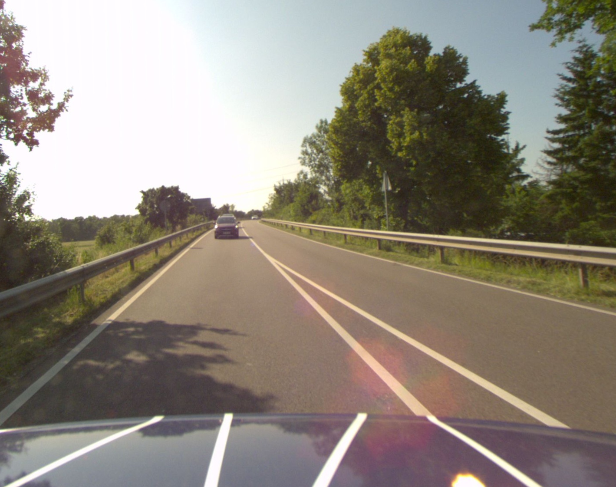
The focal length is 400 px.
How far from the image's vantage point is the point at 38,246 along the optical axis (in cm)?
841

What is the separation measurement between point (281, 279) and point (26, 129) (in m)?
7.04

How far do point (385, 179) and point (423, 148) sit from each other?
3.22m

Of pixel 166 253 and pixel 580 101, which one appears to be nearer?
pixel 166 253

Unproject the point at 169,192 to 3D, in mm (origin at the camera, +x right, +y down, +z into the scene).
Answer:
(-16608, -6014, 44975)

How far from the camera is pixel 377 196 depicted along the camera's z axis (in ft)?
74.8

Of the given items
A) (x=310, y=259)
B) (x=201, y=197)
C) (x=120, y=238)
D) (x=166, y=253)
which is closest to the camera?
(x=310, y=259)

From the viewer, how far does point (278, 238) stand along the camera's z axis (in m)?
25.6

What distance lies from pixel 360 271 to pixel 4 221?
28.9 ft

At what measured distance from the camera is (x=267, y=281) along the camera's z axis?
32.2ft

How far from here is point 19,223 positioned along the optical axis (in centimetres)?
882

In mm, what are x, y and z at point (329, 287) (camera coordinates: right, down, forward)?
(384, 953, 9045)

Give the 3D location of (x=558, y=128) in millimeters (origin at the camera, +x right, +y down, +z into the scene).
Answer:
(19863, -9515, 36392)

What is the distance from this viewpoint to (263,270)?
11.7m

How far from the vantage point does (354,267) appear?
1249cm

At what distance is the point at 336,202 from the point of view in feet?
102

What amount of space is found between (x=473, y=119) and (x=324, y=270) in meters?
9.50

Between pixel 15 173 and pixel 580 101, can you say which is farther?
pixel 580 101

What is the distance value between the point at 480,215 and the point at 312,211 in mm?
22447

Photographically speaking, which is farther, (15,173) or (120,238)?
(120,238)

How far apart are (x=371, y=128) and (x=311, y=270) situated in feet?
29.9

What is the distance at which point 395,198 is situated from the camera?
19.3 m

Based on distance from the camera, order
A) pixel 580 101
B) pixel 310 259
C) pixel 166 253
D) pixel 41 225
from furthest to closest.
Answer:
pixel 580 101 → pixel 166 253 → pixel 310 259 → pixel 41 225
